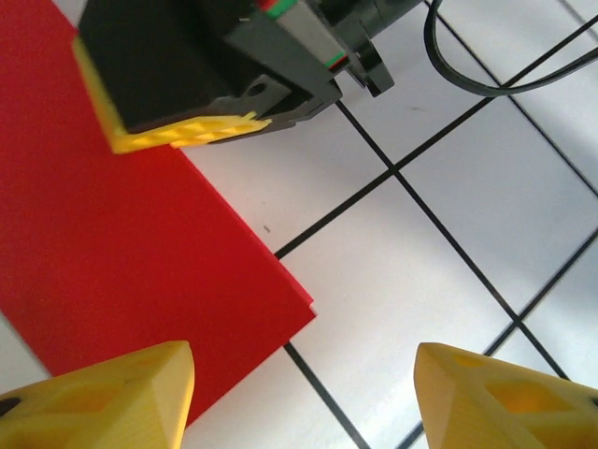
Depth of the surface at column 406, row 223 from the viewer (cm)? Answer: 19.0 centimeters.
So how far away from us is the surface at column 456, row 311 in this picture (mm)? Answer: 182 millimeters from the camera.
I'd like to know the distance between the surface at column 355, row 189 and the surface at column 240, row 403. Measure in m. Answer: Around 0.113 meters, point to point.
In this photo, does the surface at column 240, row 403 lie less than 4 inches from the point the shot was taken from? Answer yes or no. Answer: No.
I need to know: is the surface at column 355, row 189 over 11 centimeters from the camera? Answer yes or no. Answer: Yes.
